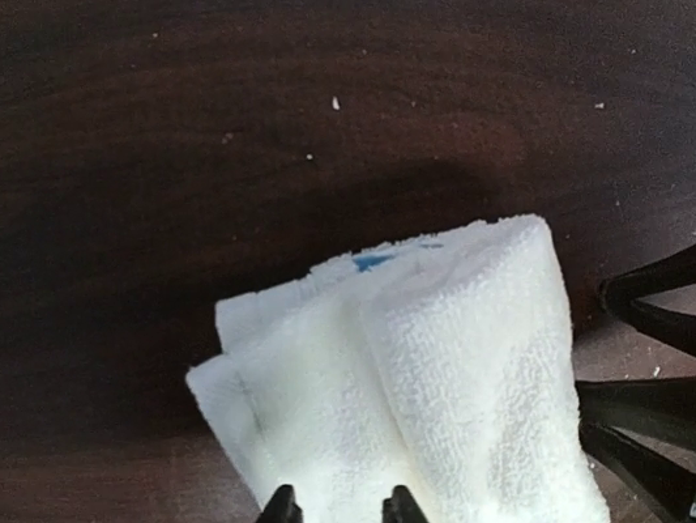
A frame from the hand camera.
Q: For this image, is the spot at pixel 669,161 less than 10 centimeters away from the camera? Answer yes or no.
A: No.
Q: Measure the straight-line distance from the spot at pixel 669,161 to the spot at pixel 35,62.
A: 28.6 centimeters.
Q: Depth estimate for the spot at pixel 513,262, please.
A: 10.7 centimeters.
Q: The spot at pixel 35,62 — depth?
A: 12.6 centimeters.
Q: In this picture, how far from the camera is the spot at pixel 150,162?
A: 13.6 centimeters.
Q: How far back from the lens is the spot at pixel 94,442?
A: 13.2 centimeters.
